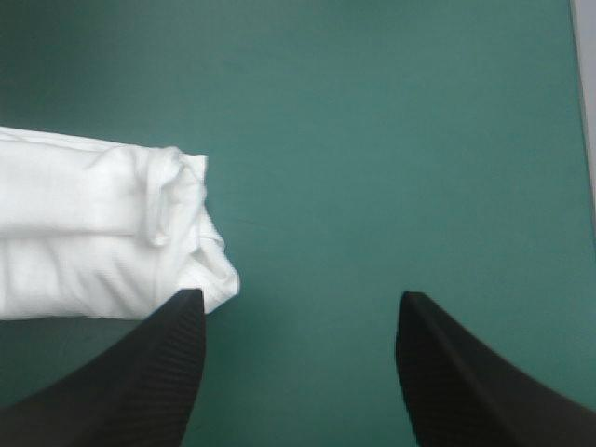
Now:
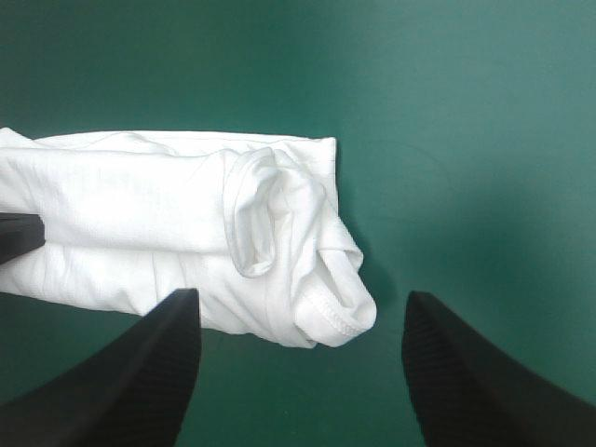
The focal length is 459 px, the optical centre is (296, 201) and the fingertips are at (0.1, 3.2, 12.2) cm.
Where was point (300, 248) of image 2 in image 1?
[188, 231]
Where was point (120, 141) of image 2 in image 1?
out of view
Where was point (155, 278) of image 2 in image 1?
[6, 269]
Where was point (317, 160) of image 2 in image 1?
[196, 169]
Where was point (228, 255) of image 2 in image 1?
[124, 232]
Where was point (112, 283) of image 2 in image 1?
out of view
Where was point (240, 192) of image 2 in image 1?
[163, 172]
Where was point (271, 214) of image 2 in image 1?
[168, 201]
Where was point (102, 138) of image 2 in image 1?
out of view
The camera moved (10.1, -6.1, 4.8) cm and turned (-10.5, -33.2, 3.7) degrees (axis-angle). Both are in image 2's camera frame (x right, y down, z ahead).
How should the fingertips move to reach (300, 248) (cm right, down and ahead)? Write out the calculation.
Match in image 1: (188, 231)
Lens distortion: small
With the camera's turn undone = (188, 231) rotated by (10.5, 33.2, -3.7) degrees = (463, 142)
Disparity in x = 463 - 300 = 163 px
Pixels from centre = 463 - 296 = 167 px
Depth = (focal length * move right - pixels from centre * move ahead) / disparity = (459 * 10.1 - 167 * 4.8) / 163 = (4635.9 - 801.6) / 163 = 3834.3 / 163 = 23.5 cm
Right of the camera = (x - centre x) * depth / focal length = (300 - 296) * 23.5 / 459 = 0.2 cm
Down from the camera = (y - centre y) * depth / focal length = (248 - 201) * 23.5 / 459 = 2.4 cm
Offset = (right, down, depth) - fingertips = (0.2, 2.4, 23.5) - (0.1, 3.2, 12.2) = (0.1, -0.8, 11.3) cm
Would the fingertips close on that exact spot? no
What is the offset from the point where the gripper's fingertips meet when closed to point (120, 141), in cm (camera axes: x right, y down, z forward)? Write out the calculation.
Match in image 1: out of view, so can't triangulate
Depth by eye: about 30.6 cm
Right of the camera = (x - centre x) * depth / focal length = (120 - 296) * 30.6 / 459 = -11.7 cm
Down from the camera = (y - centre y) * depth / focal length = (141 - 201) * 30.6 / 459 = -4.0 cm
Offset = (right, down, depth) - fingertips = (-11.7, -4.0, 30.6) - (0.1, 3.2, 12.2) = (-11.8, -7.2, 18.4) cm
Would the fingertips close on that exact spot? no
